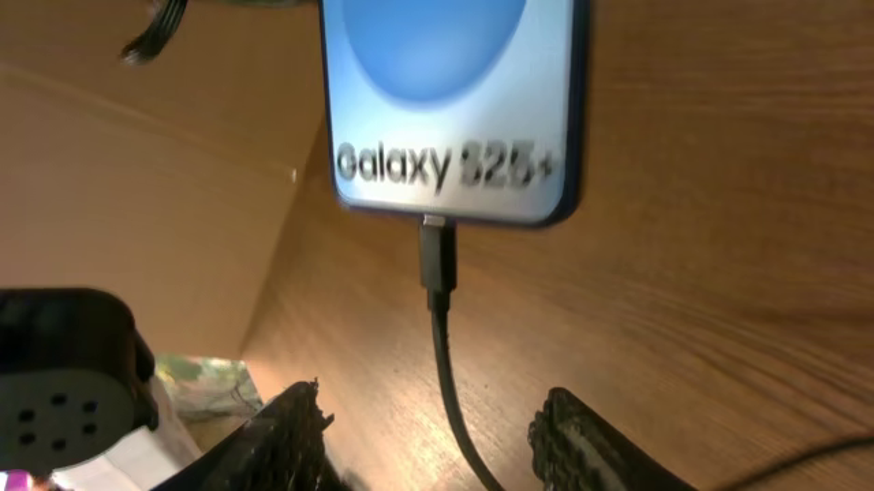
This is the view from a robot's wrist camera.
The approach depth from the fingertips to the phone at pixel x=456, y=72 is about 3.3cm.
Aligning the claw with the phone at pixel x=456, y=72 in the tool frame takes 0.5cm to the right and 6.5cm up.
